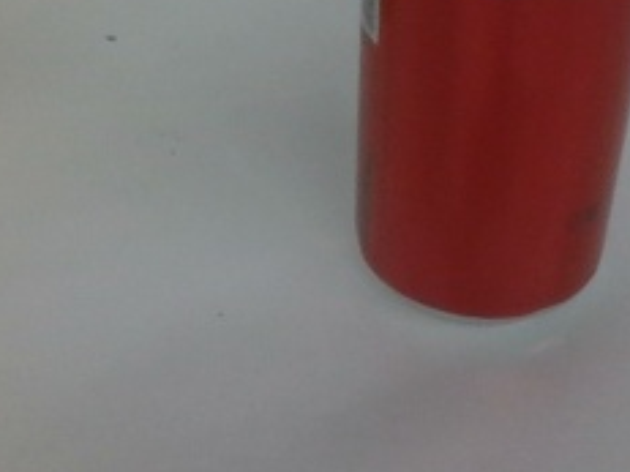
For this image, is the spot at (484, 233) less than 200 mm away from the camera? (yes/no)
no
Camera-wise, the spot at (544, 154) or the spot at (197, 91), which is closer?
the spot at (544, 154)
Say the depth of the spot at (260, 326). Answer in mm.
282 mm
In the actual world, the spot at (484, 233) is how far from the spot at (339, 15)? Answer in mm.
147 mm
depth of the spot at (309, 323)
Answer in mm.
282 mm
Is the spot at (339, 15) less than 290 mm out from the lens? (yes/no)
no
